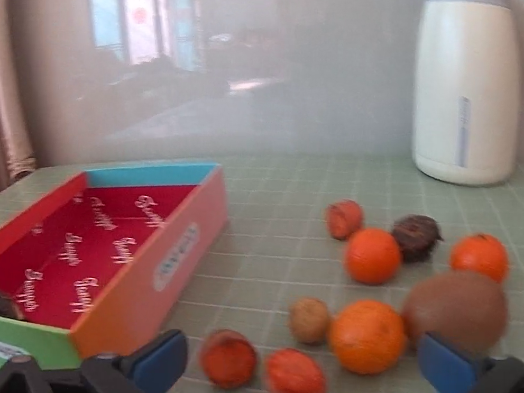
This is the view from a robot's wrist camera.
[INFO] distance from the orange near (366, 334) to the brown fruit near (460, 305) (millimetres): 51
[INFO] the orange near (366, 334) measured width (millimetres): 38
